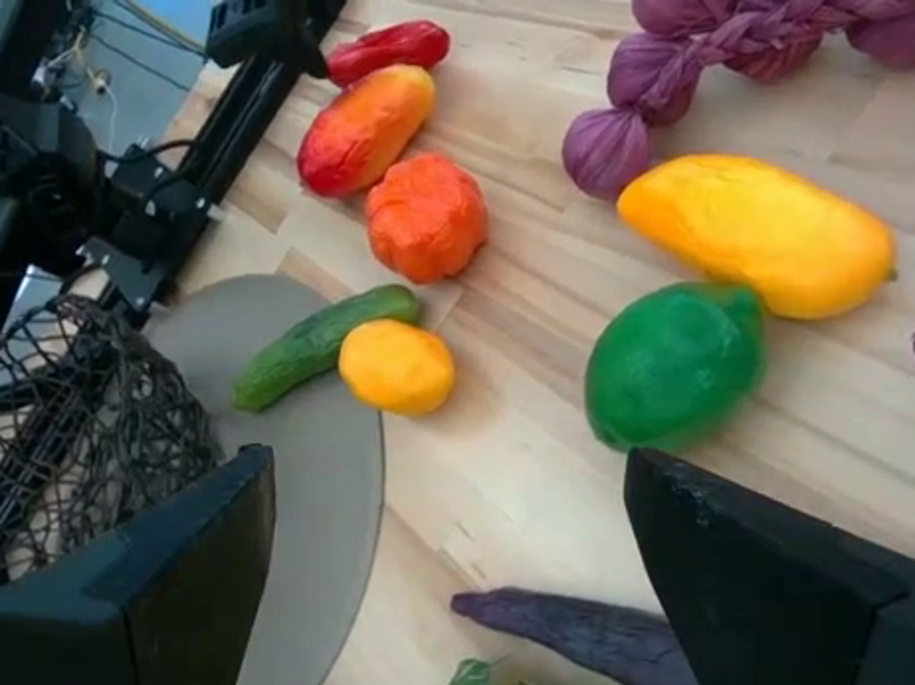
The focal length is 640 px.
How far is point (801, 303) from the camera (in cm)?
26.8
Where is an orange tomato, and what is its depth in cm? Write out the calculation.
Pixel: (424, 214)
Edges: (386, 264), (467, 172)
Size in pixels = sqrt((467 - 386)^2 + (264 - 172)^2) = 123 px
Real size: about 7.3 cm
Distance from the camera = focal length * real size / size in pixels = 640 * 7.3 / 123 = 38.0 cm
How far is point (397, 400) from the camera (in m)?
0.37
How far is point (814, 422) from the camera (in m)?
0.28
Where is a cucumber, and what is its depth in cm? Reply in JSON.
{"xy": [315, 343], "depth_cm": 43.0}
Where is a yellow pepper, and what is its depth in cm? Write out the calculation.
Pixel: (761, 236)
Edges: (644, 174), (876, 290)
Size in pixels = sqrt((876 - 644)^2 + (290 - 174)^2) = 259 px
Real size: about 11.0 cm
Distance from the camera = focal length * real size / size in pixels = 640 * 11.0 / 259 = 27.2 cm
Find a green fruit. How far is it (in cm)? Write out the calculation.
Pixel: (672, 367)
Edges: (672, 286), (679, 444)
Size in pixels = sqrt((679 - 672)^2 + (444 - 286)^2) = 158 px
Real size: about 6.7 cm
Distance from the camera = focal length * real size / size in pixels = 640 * 6.7 / 158 = 27.1 cm
